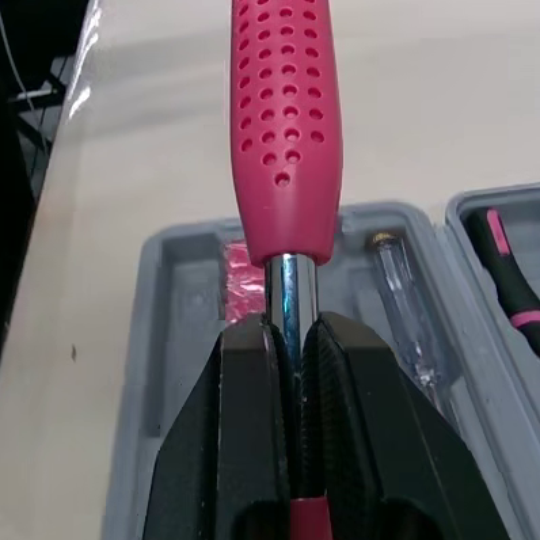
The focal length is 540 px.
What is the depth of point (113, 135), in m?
0.35
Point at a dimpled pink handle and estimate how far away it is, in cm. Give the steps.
Position in the image: (288, 147)
Edge pixels: (231, 107), (338, 107)
Span in the image = 338 - 231 = 107 px
True span ≈ 2.2 cm
Depth = focal length · true span / span in the image = 540 · 2.2 / 107 = 11.1 cm
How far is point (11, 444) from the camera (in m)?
0.20
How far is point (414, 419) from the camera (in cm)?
6.6
